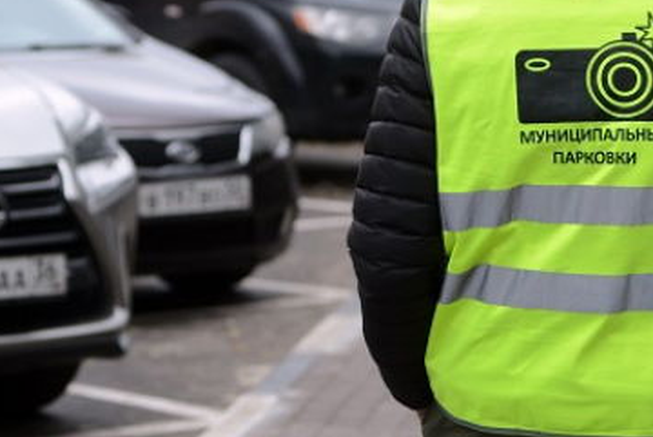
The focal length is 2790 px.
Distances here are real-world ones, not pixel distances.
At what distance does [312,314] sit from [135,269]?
2.58ft

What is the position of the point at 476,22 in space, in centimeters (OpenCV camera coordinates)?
(21, -27, 384)

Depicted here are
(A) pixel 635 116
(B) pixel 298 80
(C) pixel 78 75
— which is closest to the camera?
(A) pixel 635 116

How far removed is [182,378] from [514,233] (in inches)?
239

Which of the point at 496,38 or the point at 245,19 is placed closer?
the point at 496,38

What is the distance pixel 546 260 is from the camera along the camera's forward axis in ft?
12.7

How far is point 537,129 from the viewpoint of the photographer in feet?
12.6

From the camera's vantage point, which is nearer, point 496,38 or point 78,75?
point 496,38

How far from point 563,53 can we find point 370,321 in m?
0.49

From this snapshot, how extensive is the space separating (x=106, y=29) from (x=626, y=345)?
8.24 m

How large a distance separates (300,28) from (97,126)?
18.6 ft

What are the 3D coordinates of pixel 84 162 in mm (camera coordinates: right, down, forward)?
(-752, -175, 8750)

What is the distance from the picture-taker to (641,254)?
3.87 m

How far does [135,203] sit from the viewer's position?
29.6ft

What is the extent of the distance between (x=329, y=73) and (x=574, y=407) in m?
10.8

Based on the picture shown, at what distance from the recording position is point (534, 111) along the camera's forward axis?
385 cm

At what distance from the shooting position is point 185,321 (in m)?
11.2

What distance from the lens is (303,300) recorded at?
1178cm

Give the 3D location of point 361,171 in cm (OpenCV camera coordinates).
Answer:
(5, -7, 395)

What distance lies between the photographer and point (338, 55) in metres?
14.6

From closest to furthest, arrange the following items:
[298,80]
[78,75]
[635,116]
[635,116] < [78,75] < [298,80]

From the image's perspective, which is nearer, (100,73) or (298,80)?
(100,73)

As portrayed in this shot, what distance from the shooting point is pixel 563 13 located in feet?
12.6
